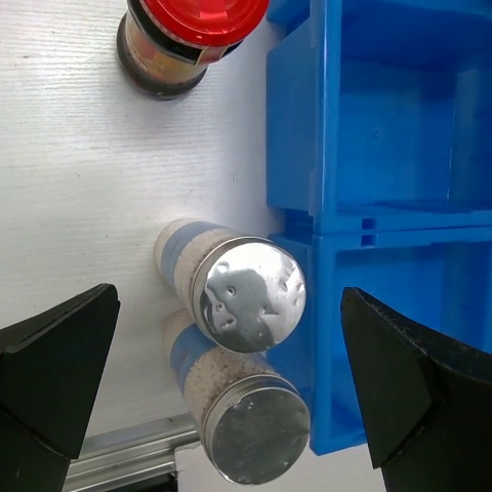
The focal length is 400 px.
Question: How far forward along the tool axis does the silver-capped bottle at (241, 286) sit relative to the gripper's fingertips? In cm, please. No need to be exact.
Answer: About 3 cm

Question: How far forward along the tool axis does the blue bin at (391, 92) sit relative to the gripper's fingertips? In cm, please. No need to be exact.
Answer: About 27 cm

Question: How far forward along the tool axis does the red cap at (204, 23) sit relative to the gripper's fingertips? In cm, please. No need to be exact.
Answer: About 11 cm

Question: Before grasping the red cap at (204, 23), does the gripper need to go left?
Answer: Yes

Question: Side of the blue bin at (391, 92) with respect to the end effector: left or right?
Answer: Right

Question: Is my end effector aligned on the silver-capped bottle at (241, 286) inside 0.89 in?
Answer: No

